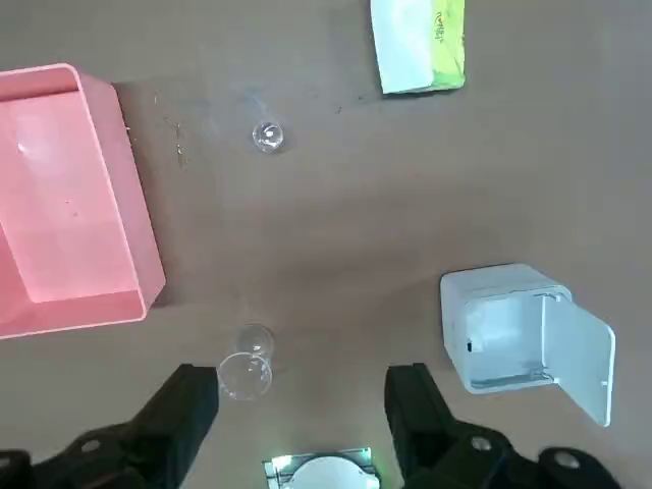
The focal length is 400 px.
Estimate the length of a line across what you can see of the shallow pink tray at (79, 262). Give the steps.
True span: about 32.2 cm
Edge pixels: (82, 74), (82, 326)
Apparent span = 326 - 74 = 252 px
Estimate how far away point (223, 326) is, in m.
0.643
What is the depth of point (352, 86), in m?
0.544
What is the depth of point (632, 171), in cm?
58.8
